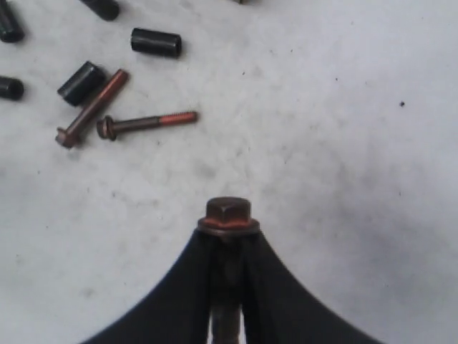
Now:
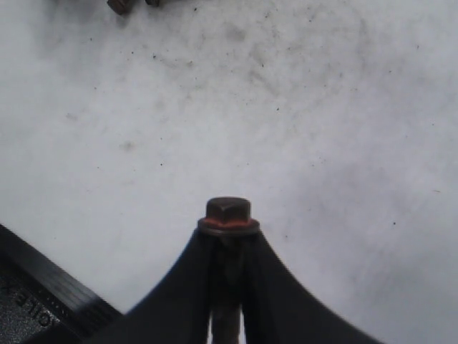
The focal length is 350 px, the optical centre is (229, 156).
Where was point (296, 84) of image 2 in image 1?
[272, 231]
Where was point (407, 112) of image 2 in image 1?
[389, 264]
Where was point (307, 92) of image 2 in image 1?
[284, 239]
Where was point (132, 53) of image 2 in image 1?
[88, 191]
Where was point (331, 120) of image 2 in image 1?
[310, 271]
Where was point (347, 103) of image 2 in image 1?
[327, 253]
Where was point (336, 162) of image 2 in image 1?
hidden
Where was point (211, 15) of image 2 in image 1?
[176, 150]
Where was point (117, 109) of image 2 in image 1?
[73, 255]
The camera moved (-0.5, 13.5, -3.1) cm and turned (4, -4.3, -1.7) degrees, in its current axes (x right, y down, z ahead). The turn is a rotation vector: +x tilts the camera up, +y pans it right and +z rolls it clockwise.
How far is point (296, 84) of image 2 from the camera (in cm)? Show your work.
Match in image 1: (272, 231)
Lens distortion: small
Without the rotation = (272, 231) rotated by (-4, 4.3, 1.7) degrees = (297, 260)
Parallax in y = 260 − 84 = 176 px
Pixels from centre = 260 − 156 = 104 px
Depth = (focal length × move down − pixels from centre × move ahead) ÷ parallax = (350 × 13.5 − 104 × (-3.1)) ÷ 176 = (4725 − (-322.4)) ÷ 176 = 5047.4 ÷ 176 = 28.7 cm
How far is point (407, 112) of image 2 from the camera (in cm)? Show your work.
Match in image 1: (389, 264)
Lens distortion: small
Without the rotation = (389, 264) rotated by (-4, 4.3, 1.7) degrees = (423, 302)
Parallax in y = 302 − 112 = 190 px
Pixels from centre = 302 − 156 = 146 px
Depth = (focal length × move down − pixels from centre × move ahead) ÷ parallax = (350 × 13.5 − 146 × (-3.1)) ÷ 190 = (4725 − (-452.6)) ÷ 190 = 5177.6 ÷ 190 = 27.3 cm
